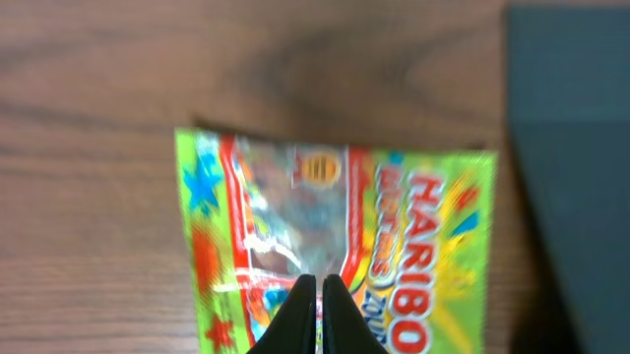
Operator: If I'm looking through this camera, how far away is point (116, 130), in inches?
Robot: Somewhere near 8.1 inches.
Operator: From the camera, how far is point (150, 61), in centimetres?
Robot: Looks like 20.7 centimetres.
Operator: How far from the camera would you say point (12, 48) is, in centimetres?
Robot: About 20.6 centimetres.
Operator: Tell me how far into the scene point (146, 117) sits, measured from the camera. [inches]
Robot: 8.1 inches or so.
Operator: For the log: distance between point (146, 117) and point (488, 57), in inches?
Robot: I'd say 9.0 inches.
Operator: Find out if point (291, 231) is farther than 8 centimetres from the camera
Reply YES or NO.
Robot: YES.
